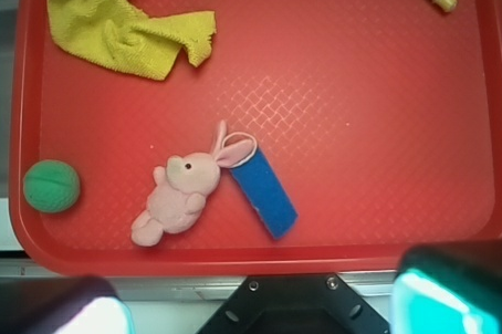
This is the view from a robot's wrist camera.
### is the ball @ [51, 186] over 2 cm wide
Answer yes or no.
yes

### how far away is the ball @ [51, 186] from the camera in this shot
~25.0 cm

